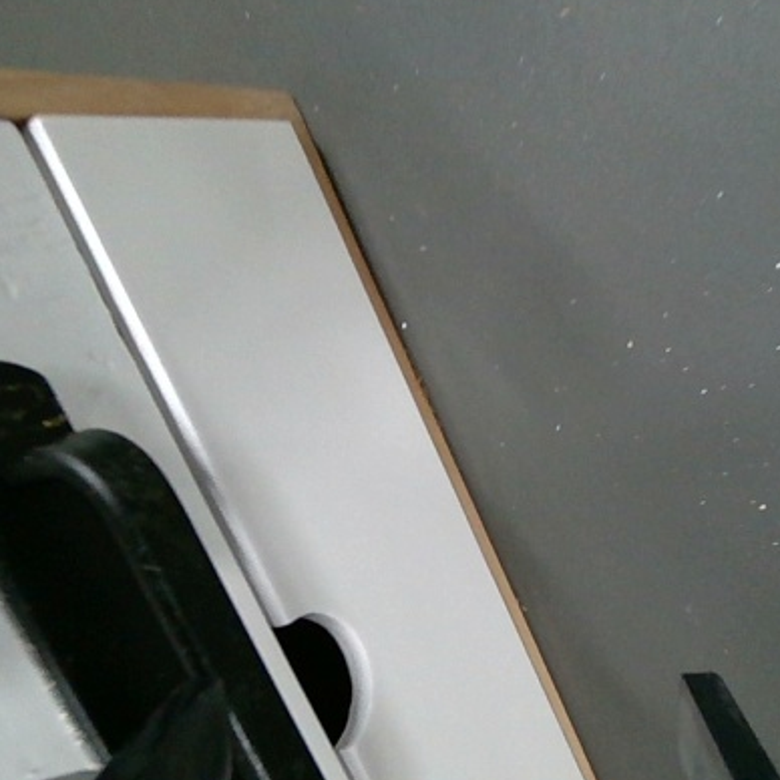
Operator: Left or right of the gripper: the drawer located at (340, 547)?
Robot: left
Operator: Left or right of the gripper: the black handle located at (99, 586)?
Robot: left
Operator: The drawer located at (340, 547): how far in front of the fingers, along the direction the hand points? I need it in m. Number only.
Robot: 0.068
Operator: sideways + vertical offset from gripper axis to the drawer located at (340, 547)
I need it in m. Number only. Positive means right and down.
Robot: -0.038, -0.022
